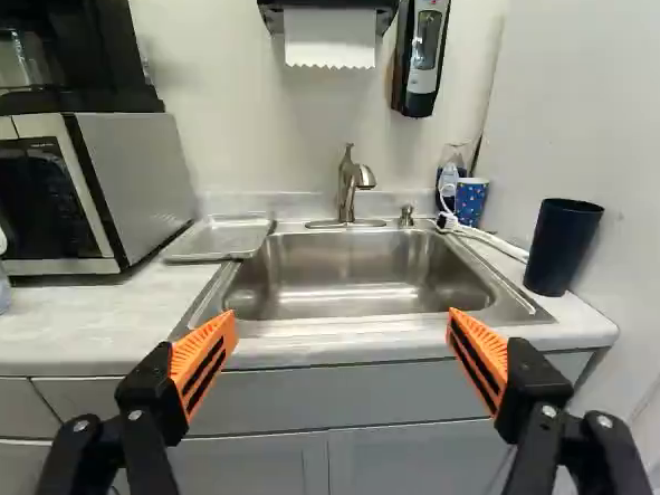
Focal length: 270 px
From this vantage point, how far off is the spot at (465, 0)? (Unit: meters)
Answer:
Estimated at 0.714 meters.
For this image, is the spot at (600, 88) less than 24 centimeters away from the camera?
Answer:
No
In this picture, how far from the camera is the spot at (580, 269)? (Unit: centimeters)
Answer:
47.7 centimeters.
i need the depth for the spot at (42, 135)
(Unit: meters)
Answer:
It's 0.442 meters away.
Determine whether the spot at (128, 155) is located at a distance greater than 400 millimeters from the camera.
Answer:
Yes
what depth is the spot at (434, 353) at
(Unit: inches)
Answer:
Roughly 16.1 inches from the viewpoint.
